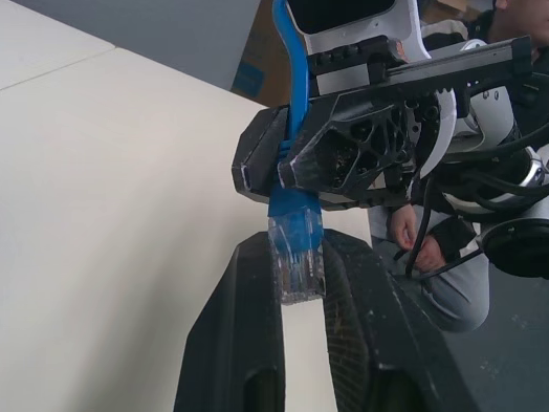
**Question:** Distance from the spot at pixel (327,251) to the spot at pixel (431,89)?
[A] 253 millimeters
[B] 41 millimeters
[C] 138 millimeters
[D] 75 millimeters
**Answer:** [D]

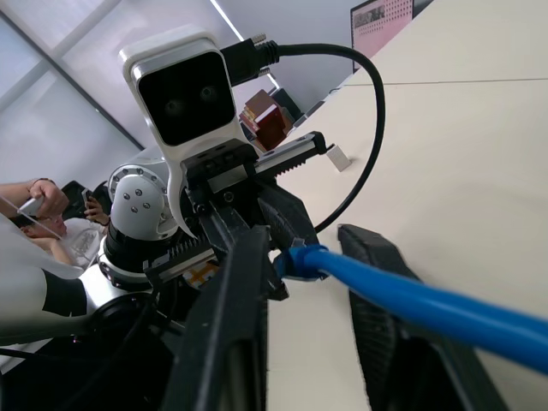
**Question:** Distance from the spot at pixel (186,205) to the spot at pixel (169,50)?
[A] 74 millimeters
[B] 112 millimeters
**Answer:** [A]

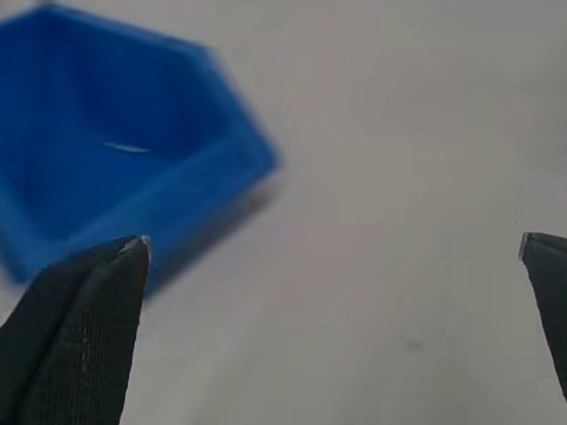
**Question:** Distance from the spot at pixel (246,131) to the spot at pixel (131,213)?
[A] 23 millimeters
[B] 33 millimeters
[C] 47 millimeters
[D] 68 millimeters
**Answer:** [D]

